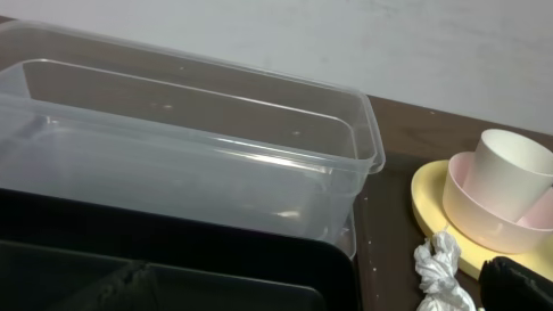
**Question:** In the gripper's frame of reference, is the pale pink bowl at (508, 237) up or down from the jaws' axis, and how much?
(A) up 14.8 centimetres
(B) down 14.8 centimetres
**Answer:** (B)

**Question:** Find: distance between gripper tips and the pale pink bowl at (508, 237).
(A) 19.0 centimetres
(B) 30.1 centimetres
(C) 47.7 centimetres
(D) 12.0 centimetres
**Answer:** (B)

